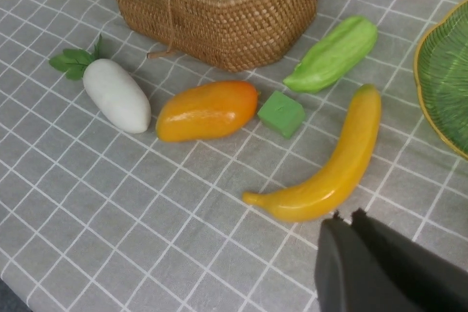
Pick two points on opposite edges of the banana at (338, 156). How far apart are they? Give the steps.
Actual size ≈ 15.0 cm
Edges: (273, 216), (380, 119)
Size in the image = √((380 - 273)² + (216 - 119)²) = 144 px
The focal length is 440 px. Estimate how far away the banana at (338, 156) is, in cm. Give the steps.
Depth = focal length × actual size / size in the image = 440 × 15.0 / 144 = 45.8 cm
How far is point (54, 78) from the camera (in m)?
0.651
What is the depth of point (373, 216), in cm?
43.4
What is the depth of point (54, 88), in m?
0.641
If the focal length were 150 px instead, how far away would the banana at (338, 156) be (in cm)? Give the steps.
Depth = focal length × actual size / size in the image = 150 × 15.0 / 144 = 15.6 cm
